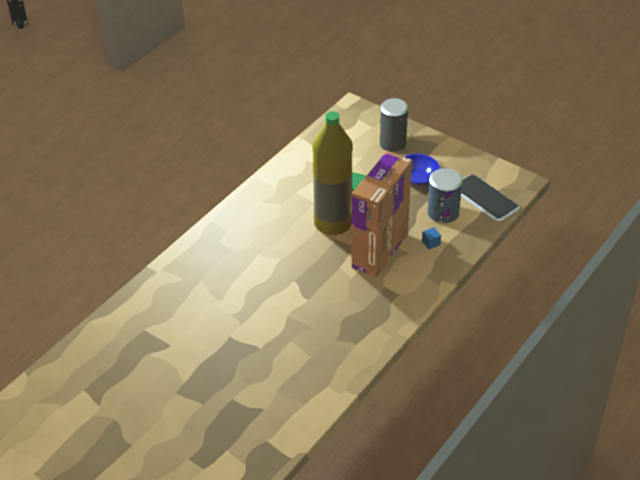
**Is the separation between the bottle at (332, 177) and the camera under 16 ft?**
yep

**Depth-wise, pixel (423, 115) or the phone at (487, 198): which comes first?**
Closer: the phone at (487, 198)

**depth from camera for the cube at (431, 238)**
8.5 ft.

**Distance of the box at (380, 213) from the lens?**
Depth: 8.0 ft.

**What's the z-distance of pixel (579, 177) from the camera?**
It's about 13.6 ft away.

